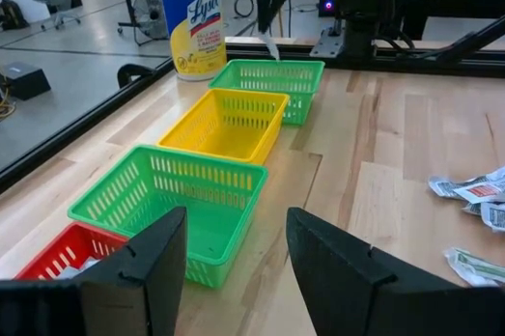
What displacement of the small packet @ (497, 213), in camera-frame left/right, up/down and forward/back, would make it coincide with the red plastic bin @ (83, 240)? Left by 35.7 cm, then down by 2.1 cm, then back by 0.7 cm.
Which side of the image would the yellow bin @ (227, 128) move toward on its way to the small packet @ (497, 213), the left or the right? Right.
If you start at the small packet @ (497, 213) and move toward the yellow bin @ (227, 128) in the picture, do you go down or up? Up.
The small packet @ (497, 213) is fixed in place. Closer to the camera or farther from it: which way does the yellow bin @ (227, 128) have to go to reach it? Closer.
